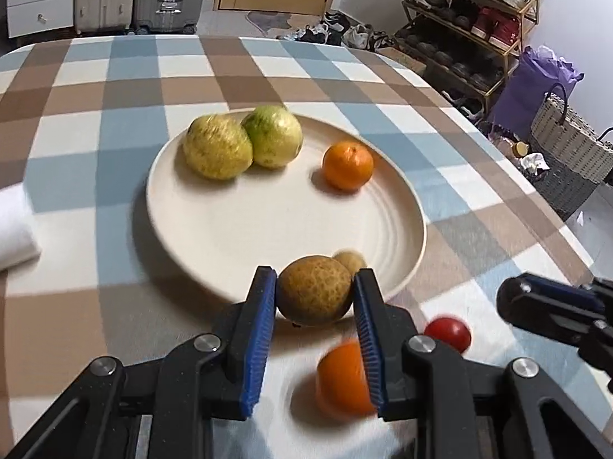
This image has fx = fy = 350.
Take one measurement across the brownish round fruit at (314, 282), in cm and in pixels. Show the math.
Physical size ≈ 2.6 cm
Opposite edges: (312, 325), (316, 255)
Size in the image = √((316 - 312)² + (325 - 255)²) = 70 px
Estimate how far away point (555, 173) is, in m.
1.122
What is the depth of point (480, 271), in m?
0.315
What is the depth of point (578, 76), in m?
1.252
